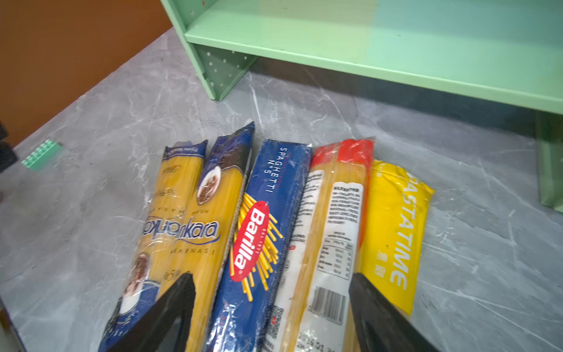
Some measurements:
How far left or right of the fingertips is the yellow-ended packet, in inches? 5.7 in right
I need the approach-axis distance from the fingertips to the yellow-ended packet. Use inches. ~4.9 in
